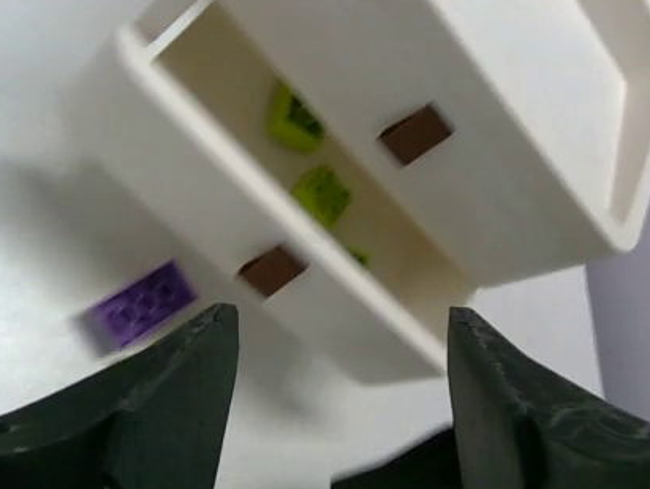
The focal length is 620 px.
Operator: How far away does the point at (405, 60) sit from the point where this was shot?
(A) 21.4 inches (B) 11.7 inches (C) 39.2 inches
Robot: B
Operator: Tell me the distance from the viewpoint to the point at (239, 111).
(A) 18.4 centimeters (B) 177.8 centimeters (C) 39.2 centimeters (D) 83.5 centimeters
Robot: C
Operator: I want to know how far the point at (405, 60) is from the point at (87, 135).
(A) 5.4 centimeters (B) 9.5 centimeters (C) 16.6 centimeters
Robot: C
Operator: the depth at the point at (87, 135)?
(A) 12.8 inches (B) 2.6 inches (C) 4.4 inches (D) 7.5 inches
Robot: A
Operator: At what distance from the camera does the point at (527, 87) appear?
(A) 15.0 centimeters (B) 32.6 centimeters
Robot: B
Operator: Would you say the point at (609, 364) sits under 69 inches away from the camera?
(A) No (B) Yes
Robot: B
